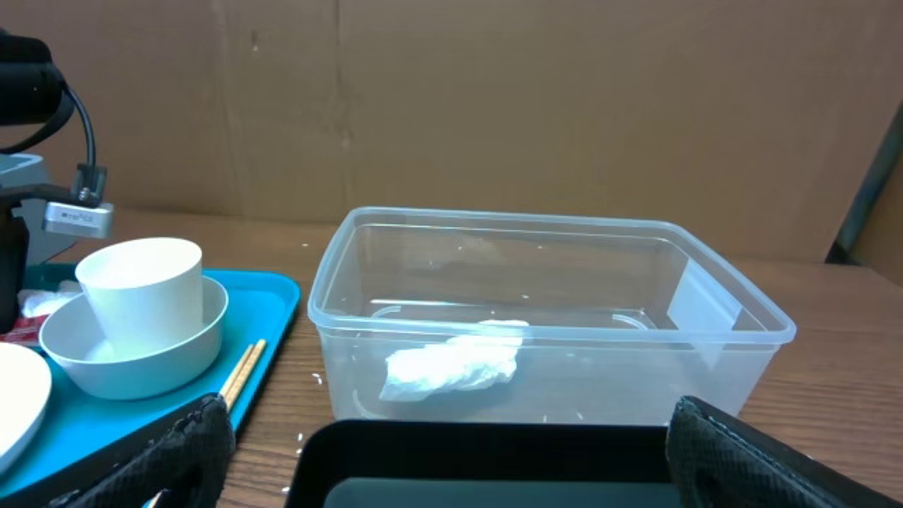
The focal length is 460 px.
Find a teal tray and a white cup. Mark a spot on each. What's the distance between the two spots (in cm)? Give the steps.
Teal tray: at (86, 422), depth: about 30.6 cm
White cup: at (151, 325), depth: about 32.7 cm
Difference across the image: about 7.0 cm
Depth difference = 32.7 - 30.6 = 2.1 cm
Distance = sqrt(difference across the image^2 + depth difference^2) = sqrt(7.0^2 + 2.1^2) = 7.3 cm
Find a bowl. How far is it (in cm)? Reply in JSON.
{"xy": [114, 378], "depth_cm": 31.2}
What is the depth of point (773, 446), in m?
0.070
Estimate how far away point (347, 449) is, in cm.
27.1
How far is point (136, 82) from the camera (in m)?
0.568
